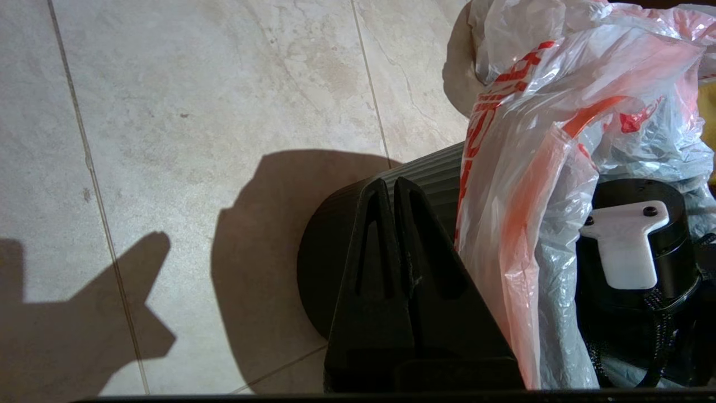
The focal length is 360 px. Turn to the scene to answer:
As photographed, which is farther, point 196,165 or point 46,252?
point 196,165

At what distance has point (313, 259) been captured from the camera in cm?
34.8

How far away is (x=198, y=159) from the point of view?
0.329 metres

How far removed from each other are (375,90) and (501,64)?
0.671 feet

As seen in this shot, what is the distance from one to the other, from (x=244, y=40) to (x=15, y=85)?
0.189 m

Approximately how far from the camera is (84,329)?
26.7cm

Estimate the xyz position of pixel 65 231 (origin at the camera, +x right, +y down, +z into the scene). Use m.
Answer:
(-0.220, 0.019, 0.268)

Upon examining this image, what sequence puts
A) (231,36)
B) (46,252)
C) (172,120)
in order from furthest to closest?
(231,36) → (172,120) → (46,252)

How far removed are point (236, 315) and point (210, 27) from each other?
276 millimetres

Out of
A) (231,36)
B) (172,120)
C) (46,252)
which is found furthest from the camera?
(231,36)

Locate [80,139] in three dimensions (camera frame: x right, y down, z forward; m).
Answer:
(-0.217, -0.052, 0.280)

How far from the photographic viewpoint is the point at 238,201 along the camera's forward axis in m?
0.346

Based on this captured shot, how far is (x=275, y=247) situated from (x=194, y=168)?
106 millimetres

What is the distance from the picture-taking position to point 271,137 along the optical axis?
1.224 feet

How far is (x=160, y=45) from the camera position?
0.321m

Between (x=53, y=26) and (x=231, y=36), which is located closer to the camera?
(x=53, y=26)

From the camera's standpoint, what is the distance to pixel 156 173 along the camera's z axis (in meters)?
0.308

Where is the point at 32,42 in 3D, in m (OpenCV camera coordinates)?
(-0.245, -0.123, 0.270)

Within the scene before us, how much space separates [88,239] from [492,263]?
294 millimetres

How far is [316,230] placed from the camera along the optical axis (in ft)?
1.186

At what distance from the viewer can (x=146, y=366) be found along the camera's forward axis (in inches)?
11.31

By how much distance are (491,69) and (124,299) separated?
1.790 ft
